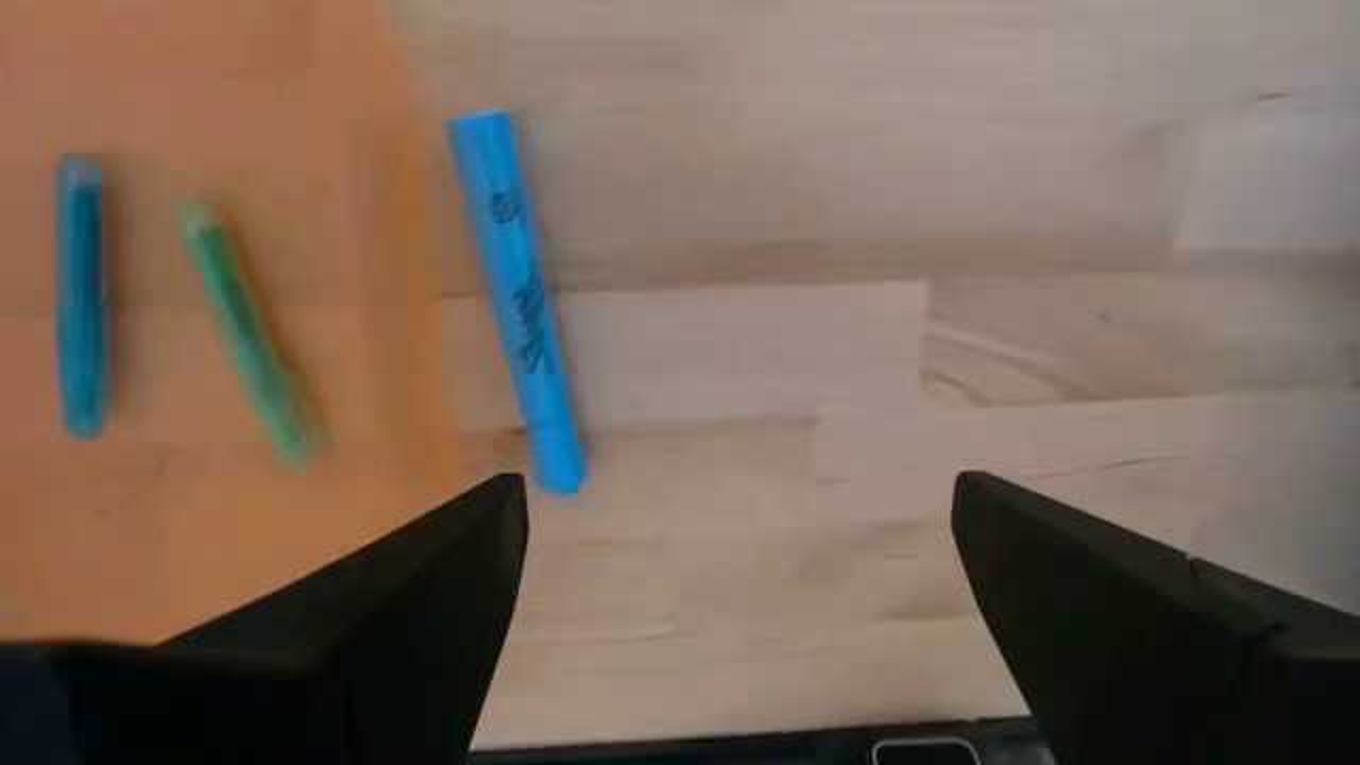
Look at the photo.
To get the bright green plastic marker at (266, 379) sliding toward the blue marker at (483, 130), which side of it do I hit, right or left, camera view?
Left.

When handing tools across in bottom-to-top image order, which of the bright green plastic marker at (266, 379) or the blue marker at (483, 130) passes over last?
The blue marker.

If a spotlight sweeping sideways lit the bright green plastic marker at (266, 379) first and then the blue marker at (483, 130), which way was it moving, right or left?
Right.

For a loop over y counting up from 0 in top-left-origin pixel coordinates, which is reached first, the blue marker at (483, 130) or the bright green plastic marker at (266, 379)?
The blue marker.

